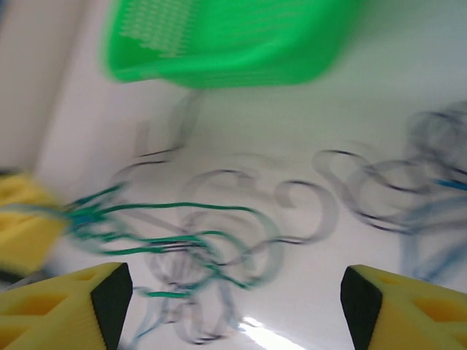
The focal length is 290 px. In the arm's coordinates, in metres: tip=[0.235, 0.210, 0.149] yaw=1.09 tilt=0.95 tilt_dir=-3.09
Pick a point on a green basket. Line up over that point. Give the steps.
Green basket: at (197, 44)
Where the gripper would land: (348, 271)
Error right in the image ≈ -0.150 m
Error up in the image ≈ 0.268 m
Image right, in the arm's axes = (cos(yaw), sin(yaw)) = (cos(1.09), sin(1.09)) = (0.462, 0.887)
Image up, in the arm's axes = (-sin(yaw), cos(yaw)) = (-0.887, 0.462)
Move = error right · image right + error up · image up = -0.150 · (0.462, 0.887) + 0.268 · (-0.887, 0.462) = (-0.307, -0.009) m
Target = tip + move = (0.235, 0.210) + (-0.307, -0.009) = (-0.072, 0.201) m
Distance to move = √((-0.307)² + (-0.009)²) = 0.307 m
Already lined up (within 0.02 m)? 0.307 ≥ 0.02, so no
